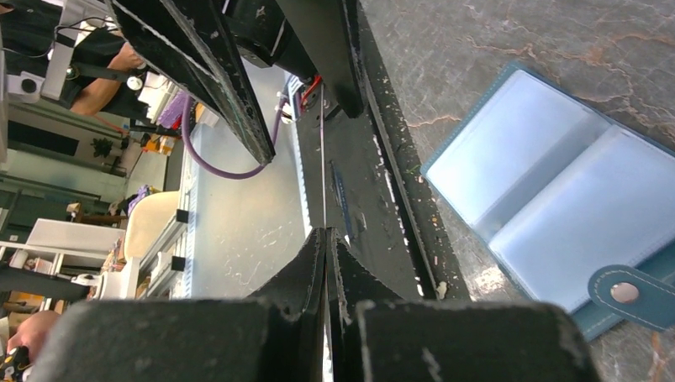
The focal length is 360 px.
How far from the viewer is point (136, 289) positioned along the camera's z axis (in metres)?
0.857

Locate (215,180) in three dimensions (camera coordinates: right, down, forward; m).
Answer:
(-0.233, -0.021, 0.688)

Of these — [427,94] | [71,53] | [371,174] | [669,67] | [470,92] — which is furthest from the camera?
[71,53]

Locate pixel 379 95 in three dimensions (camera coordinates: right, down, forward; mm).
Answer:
(44, -101, 384)

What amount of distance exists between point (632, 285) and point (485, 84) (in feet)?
0.579

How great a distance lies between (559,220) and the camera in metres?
0.204

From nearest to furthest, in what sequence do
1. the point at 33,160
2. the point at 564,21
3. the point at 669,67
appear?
1. the point at 669,67
2. the point at 564,21
3. the point at 33,160

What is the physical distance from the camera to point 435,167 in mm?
275

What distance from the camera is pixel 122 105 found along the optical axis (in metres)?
1.358

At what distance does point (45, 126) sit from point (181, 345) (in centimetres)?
659.1

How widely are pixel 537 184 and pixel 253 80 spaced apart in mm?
575

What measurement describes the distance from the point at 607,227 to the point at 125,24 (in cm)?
23.8

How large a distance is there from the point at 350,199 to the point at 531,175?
0.588 feet

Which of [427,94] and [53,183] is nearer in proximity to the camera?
[427,94]

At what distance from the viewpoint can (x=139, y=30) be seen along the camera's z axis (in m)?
0.140

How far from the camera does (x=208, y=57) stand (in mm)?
117

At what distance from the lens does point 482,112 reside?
0.255 metres

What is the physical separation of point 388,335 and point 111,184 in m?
6.400

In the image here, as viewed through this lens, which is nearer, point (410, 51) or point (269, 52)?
point (410, 51)

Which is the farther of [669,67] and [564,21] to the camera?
[564,21]

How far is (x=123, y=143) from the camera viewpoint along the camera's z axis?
5.907 m

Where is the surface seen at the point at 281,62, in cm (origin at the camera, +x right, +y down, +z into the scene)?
(-6.9, -15.6, 44.0)

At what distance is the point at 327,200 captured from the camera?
1.280ft
